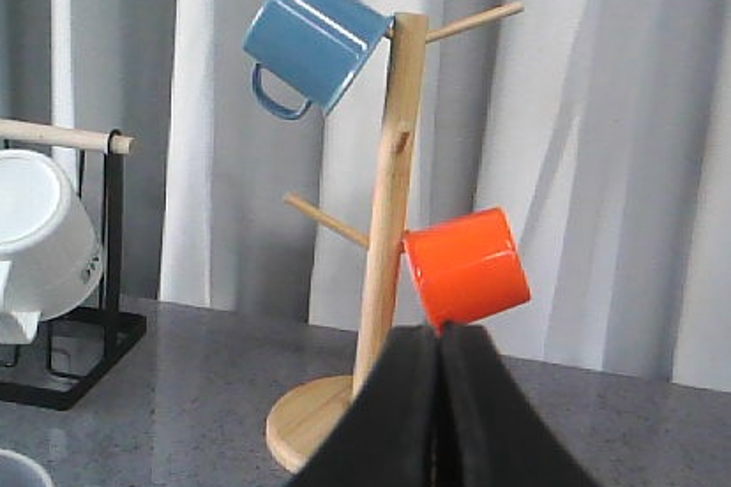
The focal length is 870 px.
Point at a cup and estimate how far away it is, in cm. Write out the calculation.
Pixel: (311, 32)
Opposite edges: (258, 14), (352, 80)
Size in the image = √((352 − 258)² + (80 − 14)²) = 115 px
Real size ≈ 6.6 cm
Depth = focal length × real size ÷ size in the image = 870 × 6.6 ÷ 115 = 49.9 cm
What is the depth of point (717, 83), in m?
0.673
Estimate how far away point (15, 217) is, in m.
0.539
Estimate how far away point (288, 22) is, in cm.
50.5
